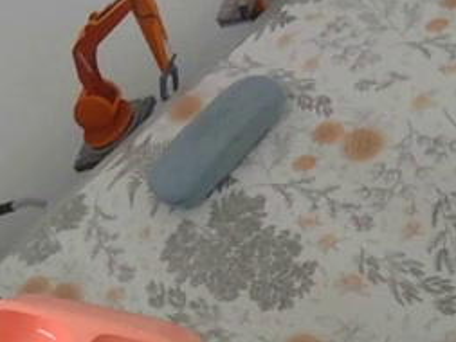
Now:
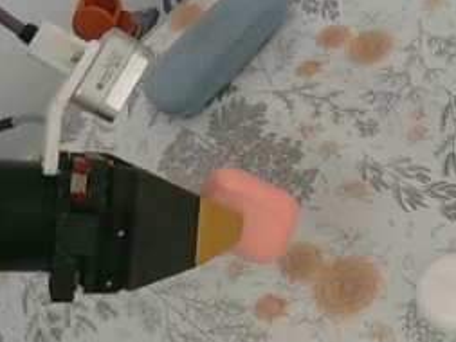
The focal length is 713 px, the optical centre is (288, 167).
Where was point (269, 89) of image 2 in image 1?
[268, 182]
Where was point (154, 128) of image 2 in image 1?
[155, 218]
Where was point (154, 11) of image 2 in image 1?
[151, 100]
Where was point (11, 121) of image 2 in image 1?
[11, 205]
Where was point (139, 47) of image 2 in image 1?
moved
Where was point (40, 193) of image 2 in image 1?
moved
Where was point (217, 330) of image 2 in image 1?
out of view
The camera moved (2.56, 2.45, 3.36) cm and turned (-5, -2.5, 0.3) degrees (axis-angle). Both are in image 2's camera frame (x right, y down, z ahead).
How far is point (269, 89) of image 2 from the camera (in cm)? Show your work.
In image 1: (268, 182)
Lens distortion: small
Without the rotation = (268, 182) rotated by (5, 2.5, -0.3) degrees = (299, 120)
Parallax in y = 120 − 89 = 31 px
Pixels from centre = 120 − 167 = -47 px
Depth = (focal length × move down − pixels from centre × move ahead) ÷ parallax = (713 × 2.45 − (-47) × 3.36) ÷ 31 = (1746.85 − (-157.92)) ÷ 31 = 1904.77 ÷ 31 = 61.4 cm
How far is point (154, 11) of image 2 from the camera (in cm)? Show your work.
In image 1: (151, 100)
Lens distortion: small
Without the rotation = (151, 100) rotated by (5, 2.5, -0.3) degrees = (181, 38)
Parallax in x = 181 − 154 = 27 px
Pixels from centre = 181 − 288 = -107 px
Depth = (focal length × move right − pixels from centre × move ahead) ÷ parallax = (713 × 2.56 − (-107) × 3.36) ÷ 27 = (1825.28 − (-359.52)) ÷ 27 = 2184.8 ÷ 27 = 80.9 cm
